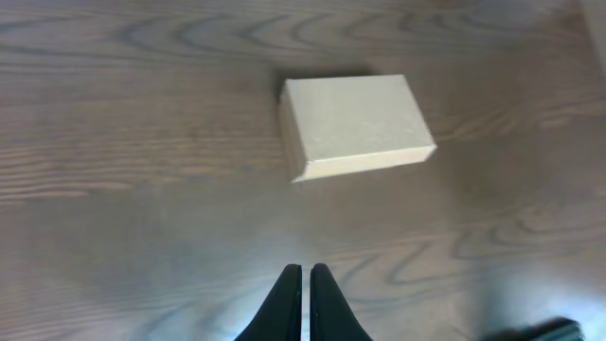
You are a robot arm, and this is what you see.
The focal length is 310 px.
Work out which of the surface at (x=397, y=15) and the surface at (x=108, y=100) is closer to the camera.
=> The nearer one is the surface at (x=108, y=100).
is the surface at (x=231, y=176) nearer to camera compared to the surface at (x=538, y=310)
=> yes
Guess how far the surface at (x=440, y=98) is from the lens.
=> 63 centimetres.
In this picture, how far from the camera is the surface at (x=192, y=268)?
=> 46 centimetres, roughly.
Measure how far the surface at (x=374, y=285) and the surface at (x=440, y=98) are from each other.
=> Around 39 centimetres, point to point.
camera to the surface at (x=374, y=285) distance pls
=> Approximately 52 centimetres.
